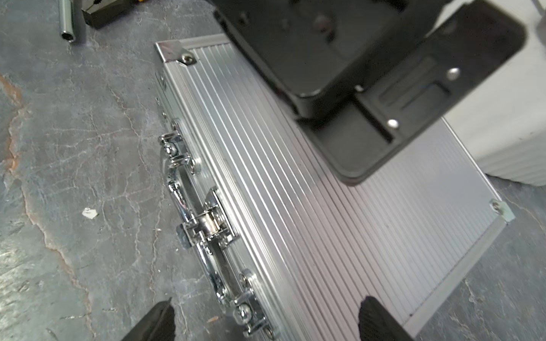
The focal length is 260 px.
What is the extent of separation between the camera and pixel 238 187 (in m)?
0.14

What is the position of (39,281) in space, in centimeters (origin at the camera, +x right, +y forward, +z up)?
(-13.0, 13.6, -5.8)

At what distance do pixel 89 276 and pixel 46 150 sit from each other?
8.3 centimetres

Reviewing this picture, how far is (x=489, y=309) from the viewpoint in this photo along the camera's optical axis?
0.823ft

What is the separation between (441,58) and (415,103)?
0.02m

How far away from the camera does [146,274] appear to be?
15.6 centimetres

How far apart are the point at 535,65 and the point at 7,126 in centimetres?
41.3

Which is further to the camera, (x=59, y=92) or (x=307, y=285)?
(x=59, y=92)

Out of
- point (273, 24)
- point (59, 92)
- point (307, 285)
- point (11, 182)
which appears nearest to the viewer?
point (273, 24)

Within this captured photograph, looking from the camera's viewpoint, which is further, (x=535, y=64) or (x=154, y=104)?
(x=535, y=64)

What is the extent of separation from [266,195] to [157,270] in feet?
0.29

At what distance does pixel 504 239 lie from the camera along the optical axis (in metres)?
0.30

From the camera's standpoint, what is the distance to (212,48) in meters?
0.17

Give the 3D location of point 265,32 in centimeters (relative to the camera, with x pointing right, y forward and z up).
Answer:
(-0.2, 7.5, 3.7)

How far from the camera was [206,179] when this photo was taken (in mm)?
143

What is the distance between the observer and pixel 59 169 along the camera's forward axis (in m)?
0.16

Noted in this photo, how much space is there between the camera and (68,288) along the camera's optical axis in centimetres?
13.9

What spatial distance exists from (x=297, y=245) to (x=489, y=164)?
28.7 centimetres

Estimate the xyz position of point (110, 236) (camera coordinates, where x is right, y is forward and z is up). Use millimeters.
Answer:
(-103, 157, -39)

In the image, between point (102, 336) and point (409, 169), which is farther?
point (409, 169)

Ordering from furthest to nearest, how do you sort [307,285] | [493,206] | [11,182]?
[493,206]
[11,182]
[307,285]

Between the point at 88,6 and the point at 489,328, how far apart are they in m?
0.43

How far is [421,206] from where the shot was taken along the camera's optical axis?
0.18 metres
